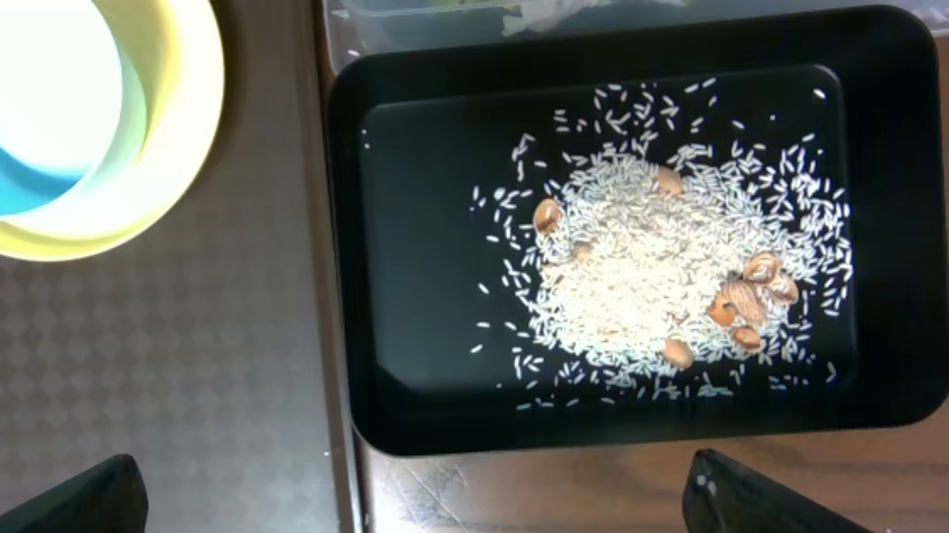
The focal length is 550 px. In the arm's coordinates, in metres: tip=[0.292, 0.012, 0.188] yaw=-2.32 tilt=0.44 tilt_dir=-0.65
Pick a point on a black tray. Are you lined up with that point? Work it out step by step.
Black tray: pixel (433, 108)
Spot straight below the gripper: (422, 371)
Error right in the image ~ 0.005 m
Error up in the image ~ 0.139 m
Image right, in the arm's axes = (cos(yaw), sin(yaw)) = (cos(-2.32), sin(-2.32)) = (-0.681, -0.732)
Image up, in the arm's axes = (-sin(yaw), cos(yaw)) = (0.732, -0.681)
Move = error right * image right + error up * image up = 0.005 * (-0.681, -0.732) + 0.139 * (0.732, -0.681) = (0.098, -0.098) m
Target = tip + move = (0.292, 0.012) + (0.098, -0.098) = (0.390, -0.086) m
Length of the move = sqrt(0.098**2 + (-0.098)**2) = 0.139 m
Lined up (within 0.02 m)? 0.139 >= 0.02, so no
